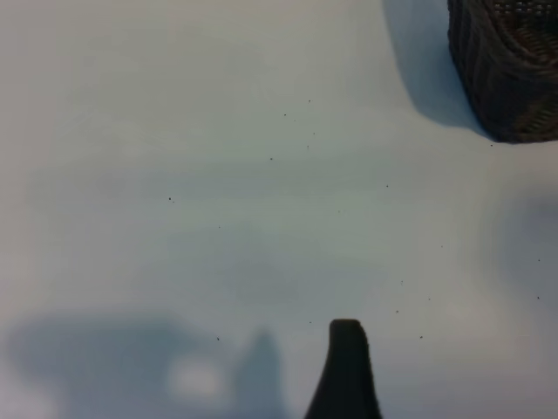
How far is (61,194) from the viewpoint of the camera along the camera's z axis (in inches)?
11.21

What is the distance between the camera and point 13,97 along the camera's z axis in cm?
31.5

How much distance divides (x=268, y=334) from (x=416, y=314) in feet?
0.28

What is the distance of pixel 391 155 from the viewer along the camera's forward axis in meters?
0.31

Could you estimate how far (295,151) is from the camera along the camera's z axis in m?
0.31

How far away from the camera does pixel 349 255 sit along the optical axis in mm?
276

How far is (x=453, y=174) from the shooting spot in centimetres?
30.7

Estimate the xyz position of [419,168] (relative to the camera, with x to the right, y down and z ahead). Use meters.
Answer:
(0.092, -0.020, 0.307)

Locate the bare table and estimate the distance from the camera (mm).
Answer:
[219, 175], 297 mm

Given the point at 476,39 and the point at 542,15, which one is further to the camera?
the point at 542,15

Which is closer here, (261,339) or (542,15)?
(261,339)

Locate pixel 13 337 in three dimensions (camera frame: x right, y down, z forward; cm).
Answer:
(-14.6, 7.5, 24.6)

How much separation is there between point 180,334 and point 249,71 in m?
0.19

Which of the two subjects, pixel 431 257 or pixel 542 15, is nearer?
pixel 431 257

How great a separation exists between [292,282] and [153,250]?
3.36 inches

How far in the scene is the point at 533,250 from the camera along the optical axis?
28.5cm

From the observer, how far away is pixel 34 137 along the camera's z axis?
30.1 cm

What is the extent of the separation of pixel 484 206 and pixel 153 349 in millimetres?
223
